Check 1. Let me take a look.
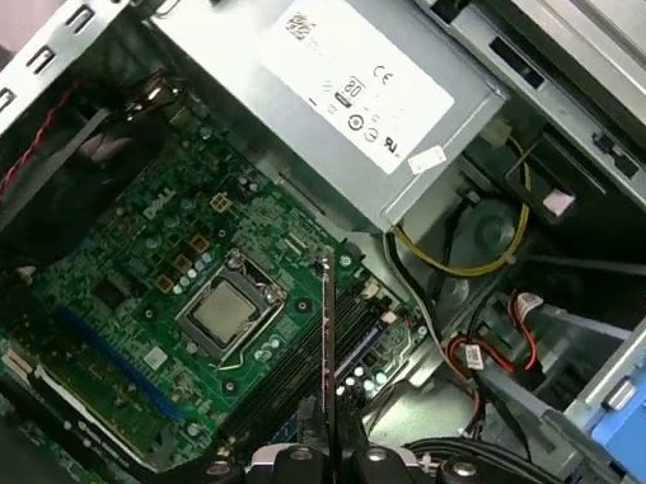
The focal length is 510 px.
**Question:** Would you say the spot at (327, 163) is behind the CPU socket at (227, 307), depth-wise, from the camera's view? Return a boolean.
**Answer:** false

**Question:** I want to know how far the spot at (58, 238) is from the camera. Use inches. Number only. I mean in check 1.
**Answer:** 10.5

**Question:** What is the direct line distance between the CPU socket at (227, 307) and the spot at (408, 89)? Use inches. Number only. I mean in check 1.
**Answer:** 7.8

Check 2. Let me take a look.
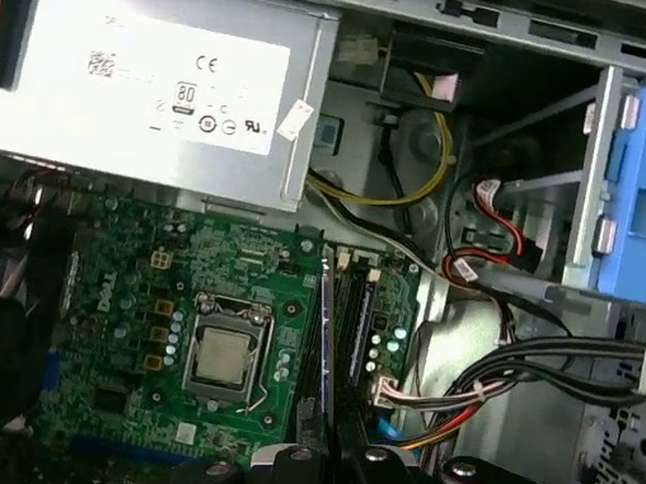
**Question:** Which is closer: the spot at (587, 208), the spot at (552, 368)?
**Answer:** spot at (587, 208)

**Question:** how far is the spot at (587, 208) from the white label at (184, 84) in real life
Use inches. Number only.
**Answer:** 6.3

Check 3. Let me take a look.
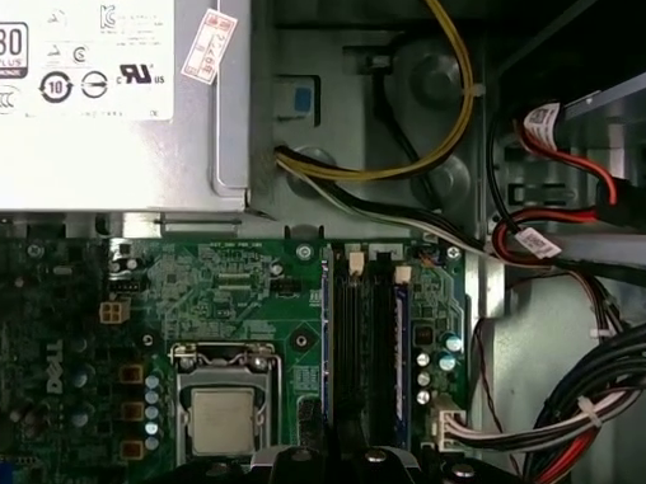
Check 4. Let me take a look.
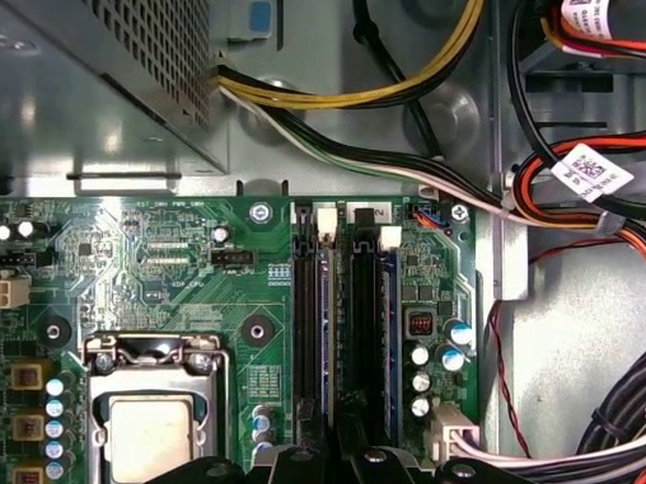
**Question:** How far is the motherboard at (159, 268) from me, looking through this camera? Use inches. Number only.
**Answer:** 7.2

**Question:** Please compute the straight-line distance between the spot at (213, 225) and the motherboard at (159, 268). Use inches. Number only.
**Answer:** 1.0

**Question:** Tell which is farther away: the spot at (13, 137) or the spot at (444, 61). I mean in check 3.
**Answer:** spot at (444, 61)

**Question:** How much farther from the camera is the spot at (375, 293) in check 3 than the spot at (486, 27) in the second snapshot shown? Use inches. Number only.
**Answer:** 2.1

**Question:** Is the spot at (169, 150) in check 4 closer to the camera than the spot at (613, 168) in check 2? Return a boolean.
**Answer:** true

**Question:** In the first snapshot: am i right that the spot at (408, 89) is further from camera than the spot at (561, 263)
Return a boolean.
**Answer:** false

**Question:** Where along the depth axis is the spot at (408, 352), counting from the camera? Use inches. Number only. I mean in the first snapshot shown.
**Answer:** 14.1

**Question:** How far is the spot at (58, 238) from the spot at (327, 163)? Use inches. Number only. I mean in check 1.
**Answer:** 6.3

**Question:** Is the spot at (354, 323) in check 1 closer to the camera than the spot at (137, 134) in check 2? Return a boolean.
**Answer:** false

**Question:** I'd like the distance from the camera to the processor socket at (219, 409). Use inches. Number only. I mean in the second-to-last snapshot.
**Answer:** 9.5

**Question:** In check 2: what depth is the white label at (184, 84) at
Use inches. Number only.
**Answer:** 7.4

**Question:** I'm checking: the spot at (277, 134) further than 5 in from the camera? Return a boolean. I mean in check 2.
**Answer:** true

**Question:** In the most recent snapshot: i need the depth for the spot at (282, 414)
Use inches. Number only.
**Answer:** 7.2

